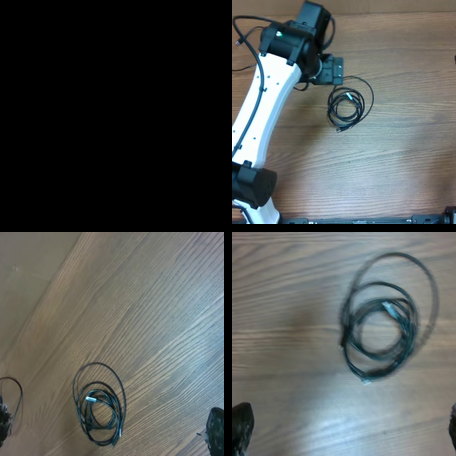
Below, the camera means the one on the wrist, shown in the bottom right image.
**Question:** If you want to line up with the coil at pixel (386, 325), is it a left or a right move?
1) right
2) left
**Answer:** 1

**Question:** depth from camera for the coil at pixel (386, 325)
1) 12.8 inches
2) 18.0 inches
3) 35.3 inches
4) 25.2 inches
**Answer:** 1

